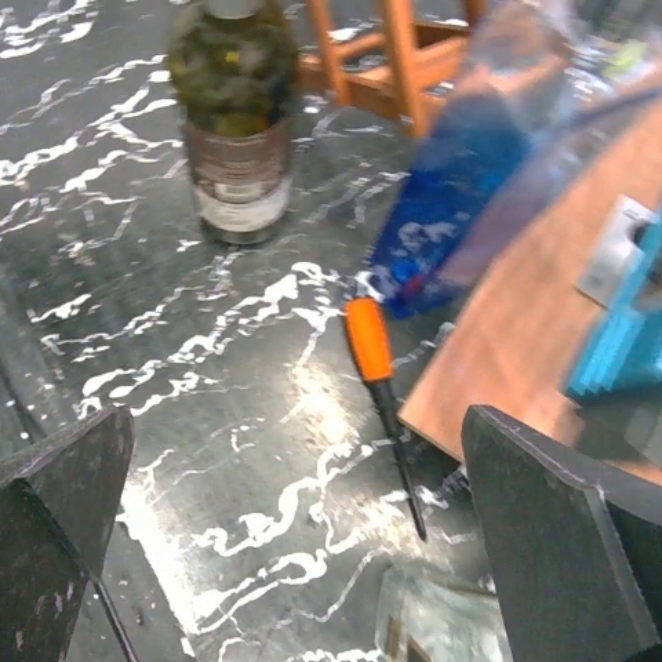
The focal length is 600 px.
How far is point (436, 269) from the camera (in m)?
0.374
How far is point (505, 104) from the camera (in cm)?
24.6
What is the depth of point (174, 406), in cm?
45.1
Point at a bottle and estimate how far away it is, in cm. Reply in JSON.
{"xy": [232, 44], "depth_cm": 29.7}
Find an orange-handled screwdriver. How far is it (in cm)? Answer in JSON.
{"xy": [362, 320], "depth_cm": 45.1}
